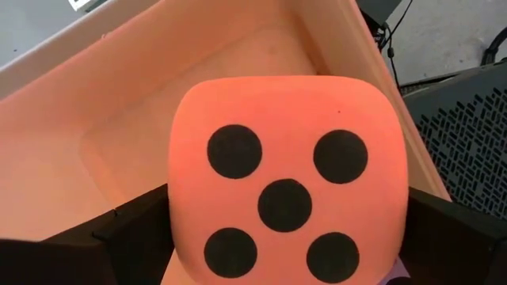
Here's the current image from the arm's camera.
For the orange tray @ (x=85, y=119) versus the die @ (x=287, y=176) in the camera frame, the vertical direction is up.
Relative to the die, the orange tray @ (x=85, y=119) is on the left in the image.
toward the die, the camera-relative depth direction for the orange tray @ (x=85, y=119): closer
